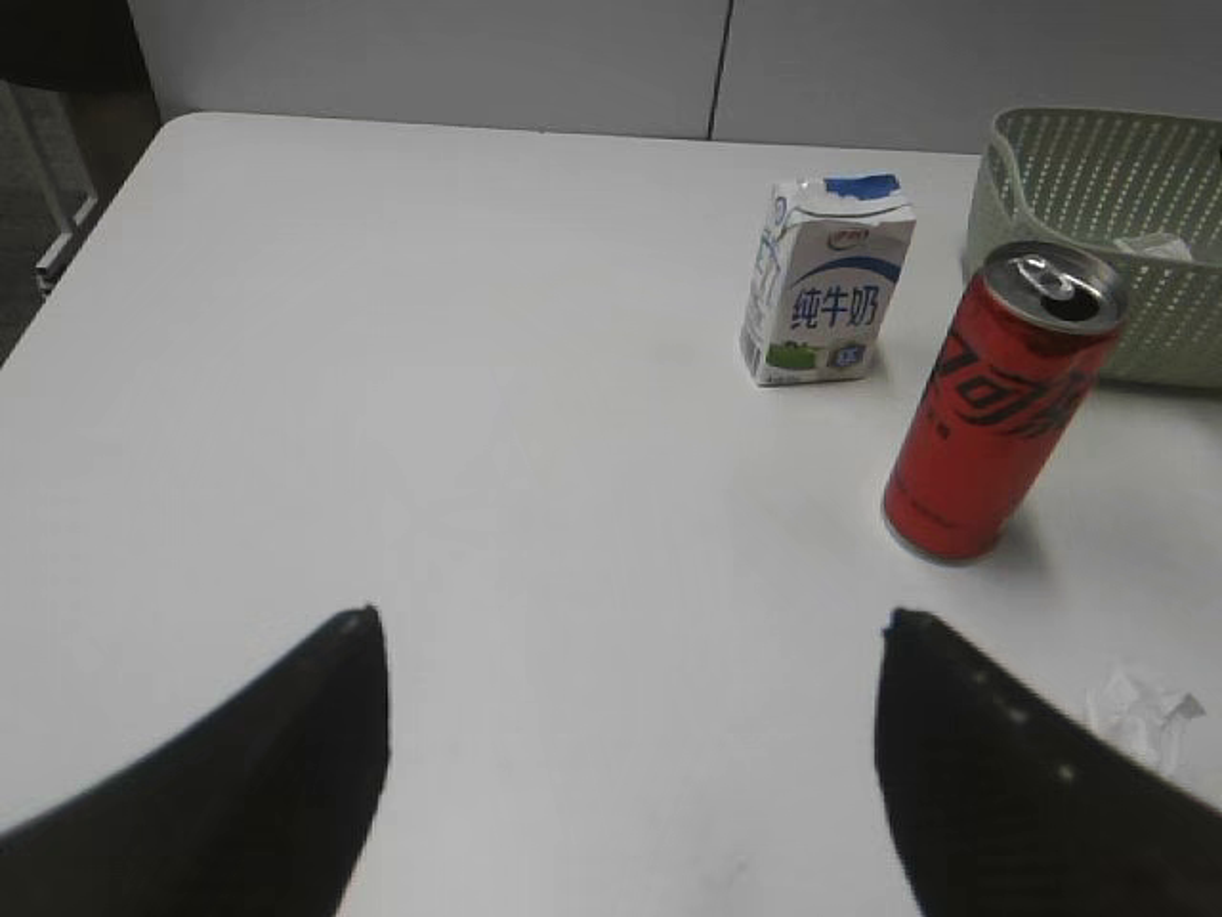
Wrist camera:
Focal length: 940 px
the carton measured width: 68 mm
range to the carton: 457 mm
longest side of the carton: 107 mm
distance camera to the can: 367 mm
